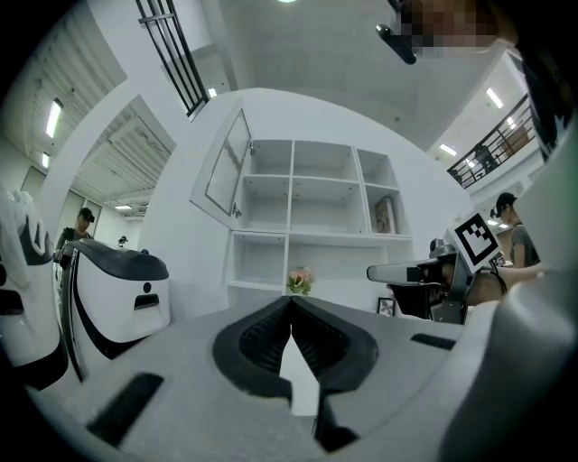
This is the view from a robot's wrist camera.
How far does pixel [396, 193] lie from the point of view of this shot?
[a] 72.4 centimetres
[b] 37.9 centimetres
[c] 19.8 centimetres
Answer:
[a]
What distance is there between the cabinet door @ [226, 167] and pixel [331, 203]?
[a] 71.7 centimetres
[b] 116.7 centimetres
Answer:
[a]
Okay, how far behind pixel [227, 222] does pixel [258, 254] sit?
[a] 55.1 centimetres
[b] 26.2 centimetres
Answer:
[b]
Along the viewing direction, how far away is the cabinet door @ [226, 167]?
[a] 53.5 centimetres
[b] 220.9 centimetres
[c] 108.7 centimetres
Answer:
[a]
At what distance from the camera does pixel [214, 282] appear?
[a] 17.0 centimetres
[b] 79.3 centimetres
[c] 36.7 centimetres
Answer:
[b]
